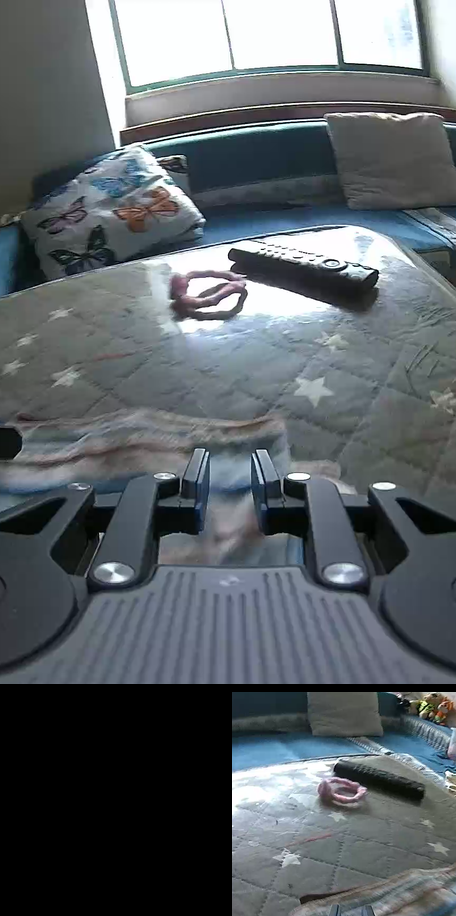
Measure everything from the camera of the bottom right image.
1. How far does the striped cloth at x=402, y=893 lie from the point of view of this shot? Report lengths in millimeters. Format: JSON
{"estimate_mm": 207}
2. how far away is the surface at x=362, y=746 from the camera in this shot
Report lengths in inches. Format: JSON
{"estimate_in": 65}
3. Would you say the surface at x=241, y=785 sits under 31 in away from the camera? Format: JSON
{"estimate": true}
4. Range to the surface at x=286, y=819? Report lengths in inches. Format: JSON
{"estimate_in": 12}
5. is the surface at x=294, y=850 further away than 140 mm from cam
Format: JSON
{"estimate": true}
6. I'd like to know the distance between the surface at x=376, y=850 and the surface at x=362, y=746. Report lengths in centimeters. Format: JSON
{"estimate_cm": 144}
